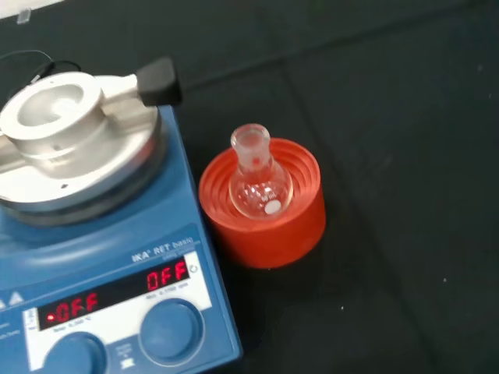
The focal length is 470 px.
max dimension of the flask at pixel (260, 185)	69 mm
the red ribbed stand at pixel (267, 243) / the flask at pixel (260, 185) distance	43 mm
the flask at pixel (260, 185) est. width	40 mm
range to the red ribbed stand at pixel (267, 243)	340 mm
